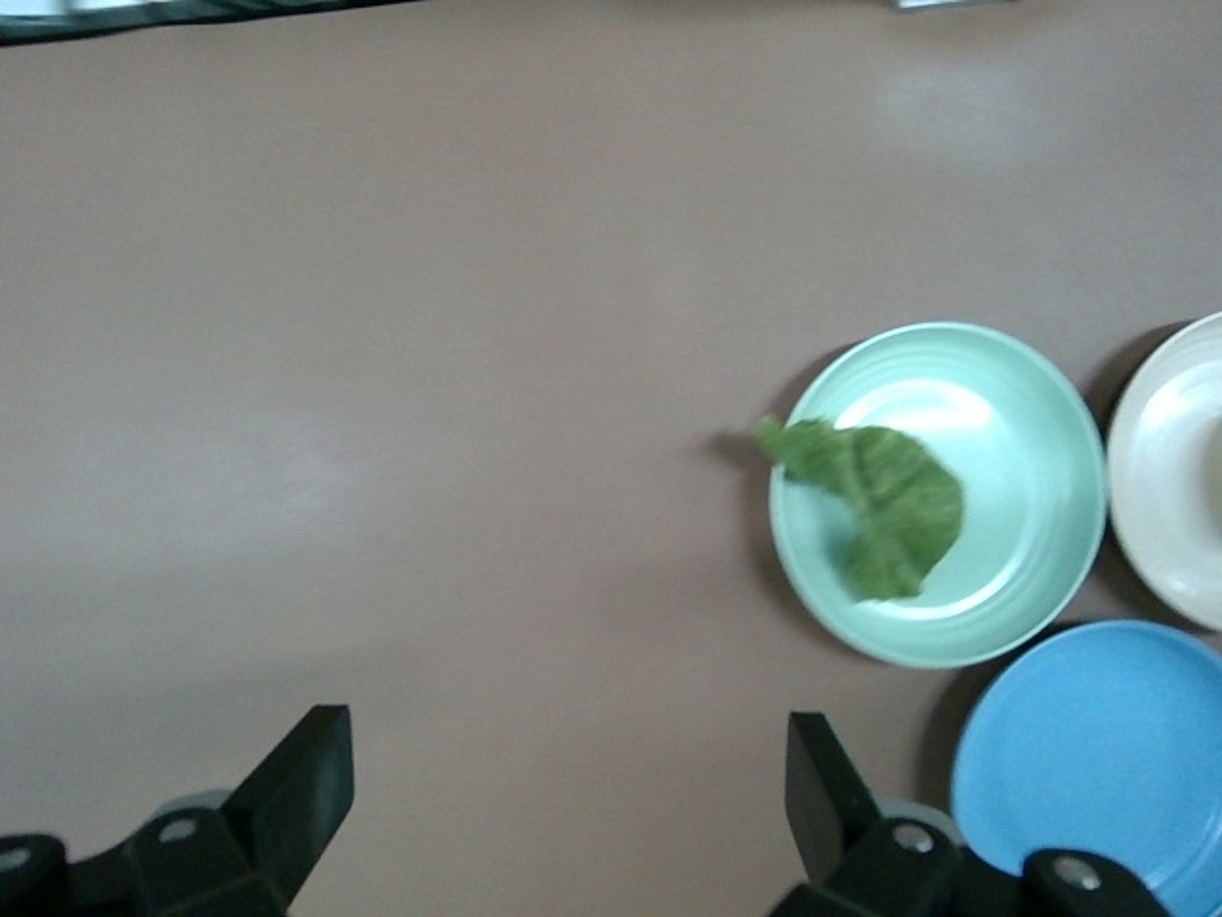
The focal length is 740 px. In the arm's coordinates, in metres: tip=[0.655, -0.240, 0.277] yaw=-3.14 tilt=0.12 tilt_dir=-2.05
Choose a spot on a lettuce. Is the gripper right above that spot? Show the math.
Lettuce: pixel (883, 509)
Going straight down, the gripper lands at: (575, 581)
Gap right in the image: about 0.178 m
Gap up in the image: about 0.040 m
Image right, in the arm's axes = (cos(yaw), sin(yaw)) = (cos(-3.14), sin(-3.14)) = (-1.000, -0.002)
Image up, in the arm's axes = (-sin(yaw), cos(yaw)) = (0.002, -1.000)
Move = gap right * image right + gap up * image up = 0.178 * (-1.000, -0.002) + 0.040 * (0.002, -1.000) = (-0.178, -0.040) m
Target = tip + move = (0.655, -0.240) + (-0.178, -0.040) = (0.477, -0.280) m
Length of the move = sqrt((-0.178)^2 + (-0.040)^2) = 0.182 m
Lined up (within 0.02 m)? 0.182 >= 0.02, so no
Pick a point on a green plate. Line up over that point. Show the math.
Green plate: pixel (1020, 459)
Going straight down, the gripper lands at: (575, 581)
Gap right in the image: about 0.263 m
Gap up in the image: about 0.067 m
Image right, in the arm's axes = (cos(yaw), sin(yaw)) = (cos(-3.14), sin(-3.14)) = (-1.000, -0.002)
Image up, in the arm's axes = (-sin(yaw), cos(yaw)) = (0.002, -1.000)
Move = gap right * image right + gap up * image up = 0.263 * (-1.000, -0.002) + 0.067 * (0.002, -1.000) = (-0.263, -0.068) m
Target = tip + move = (0.655, -0.240) + (-0.263, -0.068) = (0.392, -0.308) m
Length of the move = sqrt((-0.263)^2 + (-0.068)^2) = 0.272 m
Lined up before moving (within 0.02 m)? 0.272 >= 0.02, so no
